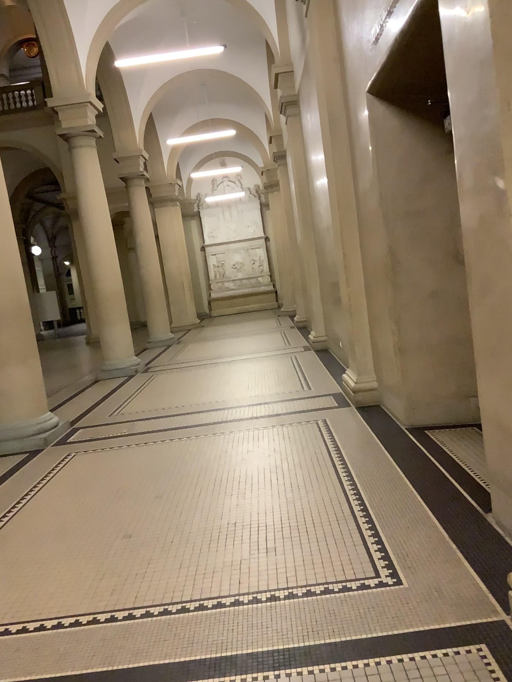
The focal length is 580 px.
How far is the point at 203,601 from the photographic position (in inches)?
102

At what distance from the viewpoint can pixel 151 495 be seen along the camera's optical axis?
3998 millimetres

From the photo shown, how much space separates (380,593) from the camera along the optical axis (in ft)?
8.08

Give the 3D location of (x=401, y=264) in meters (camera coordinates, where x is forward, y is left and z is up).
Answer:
(4.64, -1.17, 0.61)

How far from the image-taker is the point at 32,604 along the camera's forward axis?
2783 mm

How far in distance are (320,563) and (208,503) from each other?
3.69 ft

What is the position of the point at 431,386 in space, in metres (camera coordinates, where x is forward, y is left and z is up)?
(4.76, -1.44, -0.38)

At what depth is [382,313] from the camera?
493 cm

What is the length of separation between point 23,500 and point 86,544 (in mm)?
1102

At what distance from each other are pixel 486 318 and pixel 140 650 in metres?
2.07

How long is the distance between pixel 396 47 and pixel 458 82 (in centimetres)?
116

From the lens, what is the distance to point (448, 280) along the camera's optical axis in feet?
15.2

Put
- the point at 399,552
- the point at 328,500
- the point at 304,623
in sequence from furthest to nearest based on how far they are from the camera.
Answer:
1. the point at 328,500
2. the point at 399,552
3. the point at 304,623

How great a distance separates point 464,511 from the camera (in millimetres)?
3098

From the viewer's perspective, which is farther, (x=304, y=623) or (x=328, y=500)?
(x=328, y=500)

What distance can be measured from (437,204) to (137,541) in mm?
3292

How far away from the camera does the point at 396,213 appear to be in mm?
4583

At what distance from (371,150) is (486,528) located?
3.00 meters

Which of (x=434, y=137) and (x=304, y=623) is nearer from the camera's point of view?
(x=304, y=623)

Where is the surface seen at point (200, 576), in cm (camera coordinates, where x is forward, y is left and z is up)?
(282, 27, -114)

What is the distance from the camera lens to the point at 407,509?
3.24 metres

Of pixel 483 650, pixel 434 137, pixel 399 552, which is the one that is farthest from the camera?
pixel 434 137
